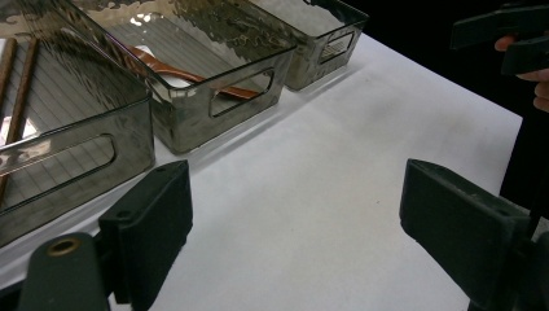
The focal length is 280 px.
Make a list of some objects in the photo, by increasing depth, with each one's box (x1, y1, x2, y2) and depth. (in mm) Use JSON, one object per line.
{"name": "transparent gray plastic bin", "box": [0, 0, 154, 246], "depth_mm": 171}
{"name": "brown wooden chopstick", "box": [0, 38, 39, 202], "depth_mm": 235}
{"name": "transparent gray plastic bin", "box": [73, 0, 295, 154], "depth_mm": 246}
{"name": "brown wooden spoon", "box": [127, 45, 258, 100], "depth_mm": 302}
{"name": "transparent gray plastic bin", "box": [249, 0, 369, 91], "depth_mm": 399}

